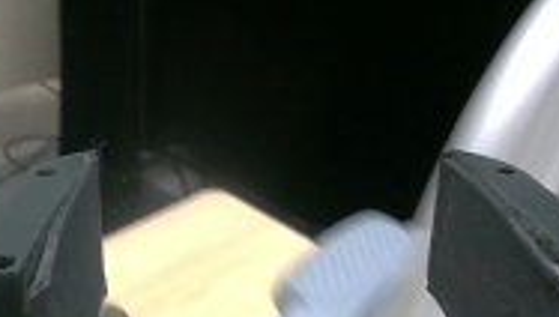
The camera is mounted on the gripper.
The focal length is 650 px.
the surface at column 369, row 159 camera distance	1307 mm.
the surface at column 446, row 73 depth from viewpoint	1153 mm.
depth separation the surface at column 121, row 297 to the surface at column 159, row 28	1021 mm.
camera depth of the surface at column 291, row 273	223 mm.
